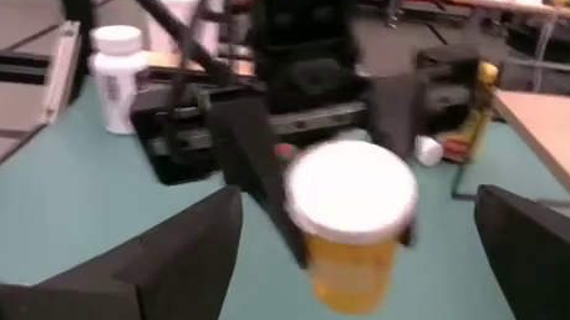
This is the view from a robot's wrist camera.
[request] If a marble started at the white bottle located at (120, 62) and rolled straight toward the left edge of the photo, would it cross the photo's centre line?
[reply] no
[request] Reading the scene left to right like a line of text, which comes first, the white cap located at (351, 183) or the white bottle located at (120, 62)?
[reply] the white bottle
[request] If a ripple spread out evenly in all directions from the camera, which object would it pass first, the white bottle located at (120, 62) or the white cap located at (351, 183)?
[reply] the white cap
